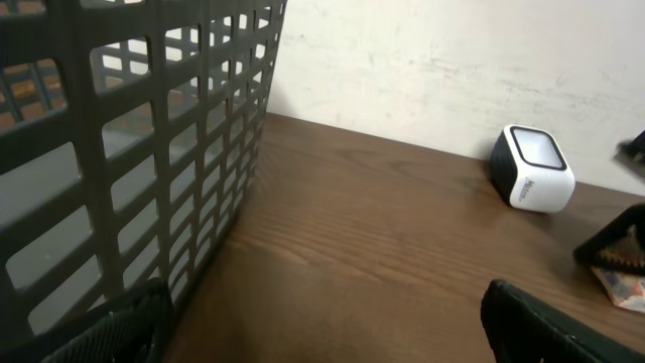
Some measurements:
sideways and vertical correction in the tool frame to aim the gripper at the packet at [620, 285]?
Right by 316 mm, then down by 180 mm
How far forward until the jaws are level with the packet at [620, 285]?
193 mm
